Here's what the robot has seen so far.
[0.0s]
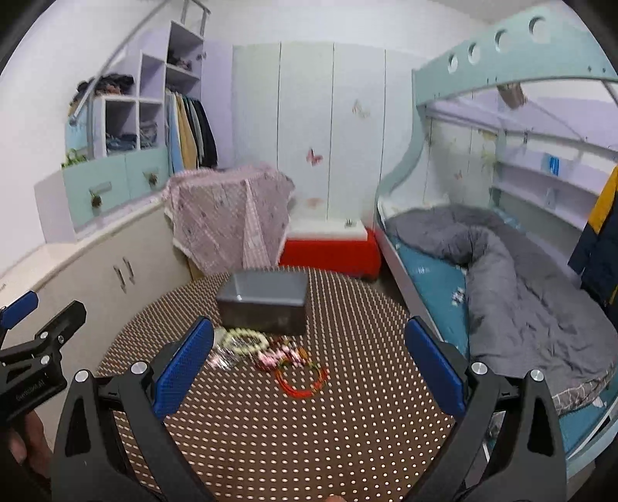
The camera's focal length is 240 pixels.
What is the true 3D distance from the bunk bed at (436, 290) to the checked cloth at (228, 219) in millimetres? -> About 1029 mm, straight-line.
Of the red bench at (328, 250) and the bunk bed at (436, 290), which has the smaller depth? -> The bunk bed is closer to the camera.
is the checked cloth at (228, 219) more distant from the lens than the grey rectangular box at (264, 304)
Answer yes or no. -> Yes
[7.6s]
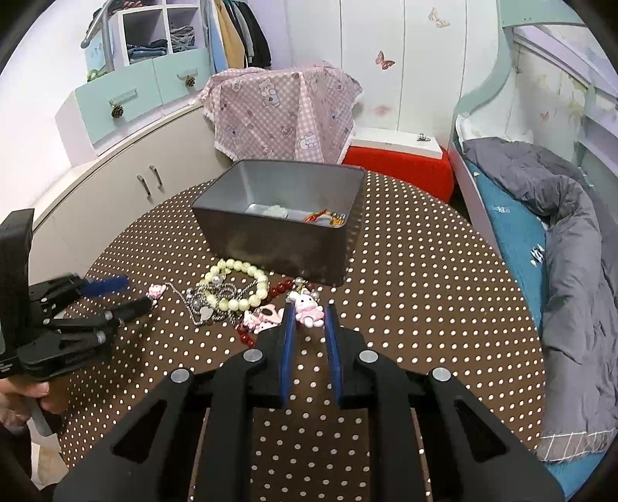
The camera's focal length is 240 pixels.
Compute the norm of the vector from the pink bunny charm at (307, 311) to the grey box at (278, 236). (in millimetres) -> That's roughly 64 mm.
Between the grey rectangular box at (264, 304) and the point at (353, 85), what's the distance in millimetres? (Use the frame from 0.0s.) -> Close to 1720 mm.
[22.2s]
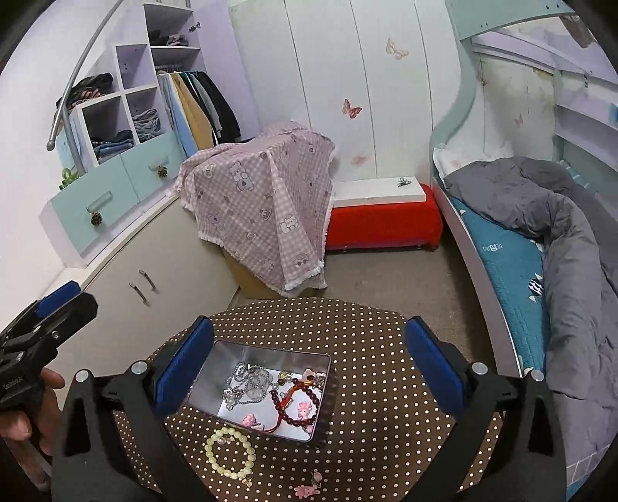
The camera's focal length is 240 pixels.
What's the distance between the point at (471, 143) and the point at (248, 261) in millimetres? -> My estimate is 1550 mm.
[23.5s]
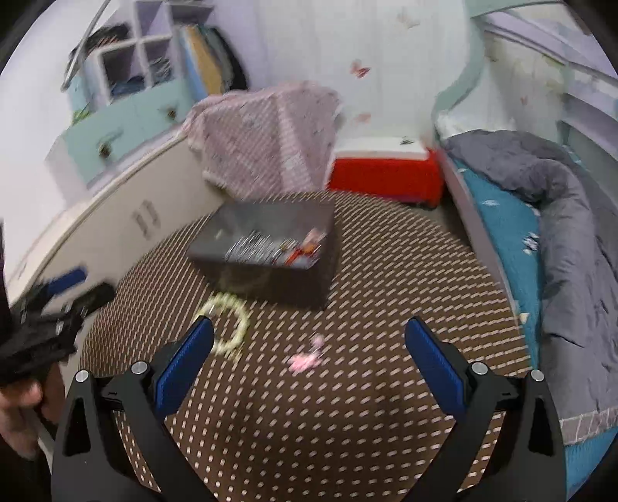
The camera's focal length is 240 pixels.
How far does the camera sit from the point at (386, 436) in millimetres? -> I'd say 133 mm.
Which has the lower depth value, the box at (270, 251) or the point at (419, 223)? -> The box at (270, 251) sits closer.
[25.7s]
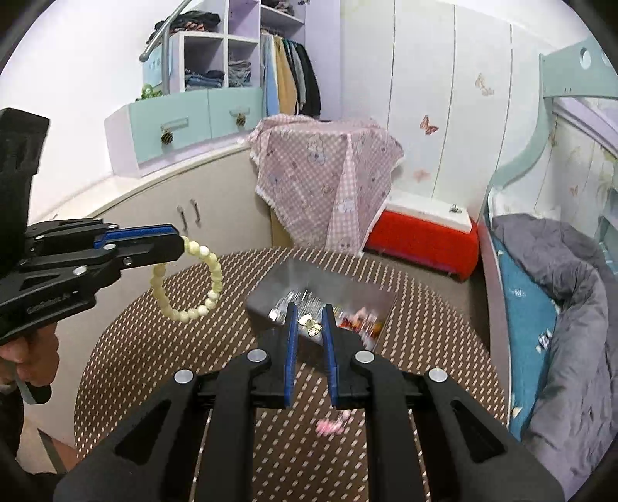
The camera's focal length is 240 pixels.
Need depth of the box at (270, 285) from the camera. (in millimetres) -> Around 279 mm.
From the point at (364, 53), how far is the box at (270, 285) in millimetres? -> ~1626 mm
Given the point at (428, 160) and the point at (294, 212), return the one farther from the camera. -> Looks like the point at (428, 160).
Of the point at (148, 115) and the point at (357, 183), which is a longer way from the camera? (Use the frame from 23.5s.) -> That's the point at (357, 183).
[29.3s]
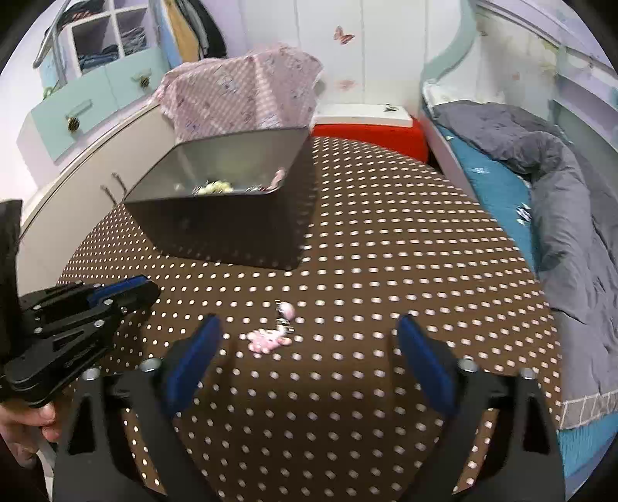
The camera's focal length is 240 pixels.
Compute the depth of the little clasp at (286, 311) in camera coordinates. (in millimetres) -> It's 140 mm away.
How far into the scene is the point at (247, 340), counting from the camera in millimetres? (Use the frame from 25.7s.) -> About 275 mm.
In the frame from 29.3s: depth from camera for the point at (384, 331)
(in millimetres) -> Roughly 133 mm from the viewpoint.
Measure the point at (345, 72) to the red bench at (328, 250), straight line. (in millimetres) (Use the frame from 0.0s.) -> 1330 mm
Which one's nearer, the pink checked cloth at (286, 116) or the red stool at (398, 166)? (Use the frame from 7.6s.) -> The pink checked cloth is the nearer one.
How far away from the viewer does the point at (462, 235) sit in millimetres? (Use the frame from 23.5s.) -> It's roughly 1196 mm from the lens.
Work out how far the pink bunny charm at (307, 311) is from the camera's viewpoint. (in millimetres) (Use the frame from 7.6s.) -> The pink bunny charm at (307, 311) sits about 147 mm away.
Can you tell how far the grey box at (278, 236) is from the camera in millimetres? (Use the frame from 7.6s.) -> Roughly 182 mm.
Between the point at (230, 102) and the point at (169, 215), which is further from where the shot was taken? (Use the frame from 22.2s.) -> My answer is the point at (230, 102).
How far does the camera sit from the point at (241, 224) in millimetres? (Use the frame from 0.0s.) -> Approximately 1125 mm.
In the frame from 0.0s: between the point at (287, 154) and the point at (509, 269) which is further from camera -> That would be the point at (287, 154).
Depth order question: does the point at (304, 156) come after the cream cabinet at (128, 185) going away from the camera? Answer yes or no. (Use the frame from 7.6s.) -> Yes
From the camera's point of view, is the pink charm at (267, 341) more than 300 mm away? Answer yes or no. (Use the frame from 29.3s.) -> No
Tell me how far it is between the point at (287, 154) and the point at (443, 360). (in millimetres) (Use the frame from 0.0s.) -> It's about 1784 mm.
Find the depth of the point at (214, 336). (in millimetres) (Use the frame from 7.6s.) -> Depth: 178 mm.
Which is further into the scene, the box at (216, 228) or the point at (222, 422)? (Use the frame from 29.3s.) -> Probably the box at (216, 228).
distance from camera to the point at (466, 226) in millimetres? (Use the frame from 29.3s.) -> The depth is 177 mm.
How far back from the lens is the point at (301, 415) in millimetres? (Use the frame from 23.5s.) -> Looks like 158 mm.
